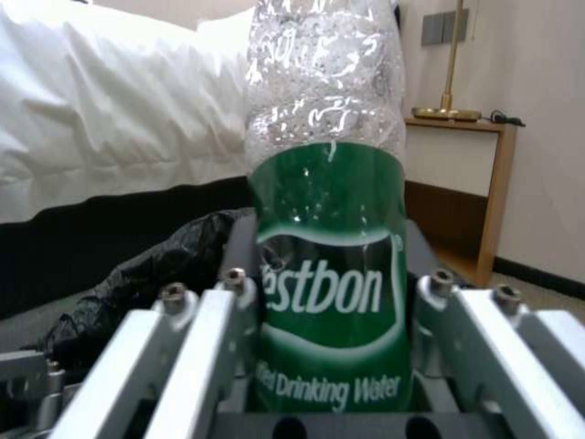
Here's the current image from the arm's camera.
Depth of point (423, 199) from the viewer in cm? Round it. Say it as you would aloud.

one hundred twenty-nine centimetres

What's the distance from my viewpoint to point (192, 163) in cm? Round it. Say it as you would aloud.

fifty-nine centimetres

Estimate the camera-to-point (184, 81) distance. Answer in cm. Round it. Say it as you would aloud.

fifty-seven centimetres

